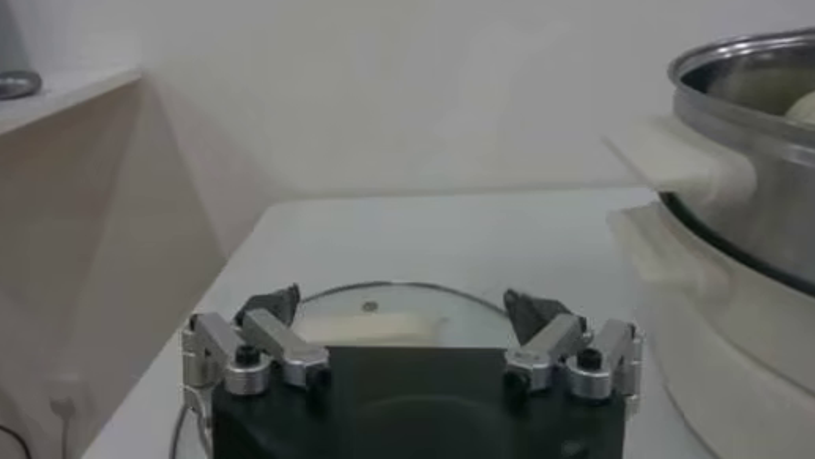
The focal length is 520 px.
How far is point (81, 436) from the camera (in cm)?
99.6
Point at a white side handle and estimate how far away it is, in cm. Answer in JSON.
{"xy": [681, 163], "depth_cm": 24.5}
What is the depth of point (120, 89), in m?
0.716
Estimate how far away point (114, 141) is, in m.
0.748
